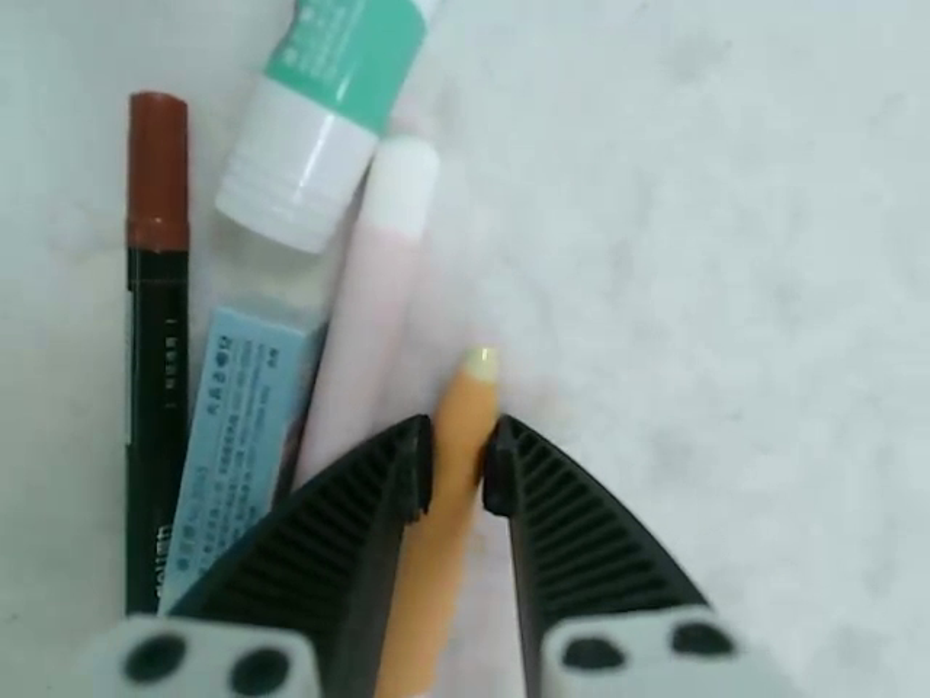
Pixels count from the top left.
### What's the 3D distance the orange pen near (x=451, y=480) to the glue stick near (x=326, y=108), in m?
approx 0.074 meters

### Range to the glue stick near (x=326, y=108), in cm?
About 11.6 centimeters from the camera.

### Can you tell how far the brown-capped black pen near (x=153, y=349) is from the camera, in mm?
Approximately 131 millimeters.

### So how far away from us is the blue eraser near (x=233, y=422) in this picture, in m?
Somewhere near 0.129 meters.

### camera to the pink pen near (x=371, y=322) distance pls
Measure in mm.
That's 133 millimeters.

